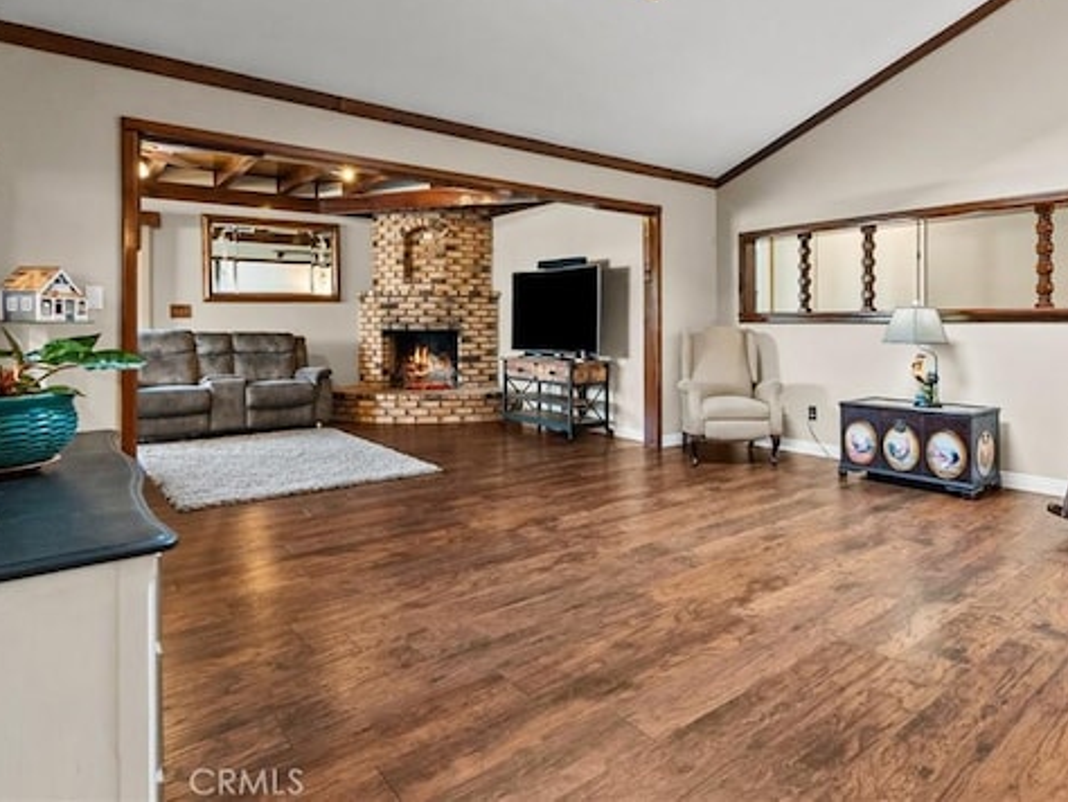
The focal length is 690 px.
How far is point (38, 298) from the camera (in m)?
2.830
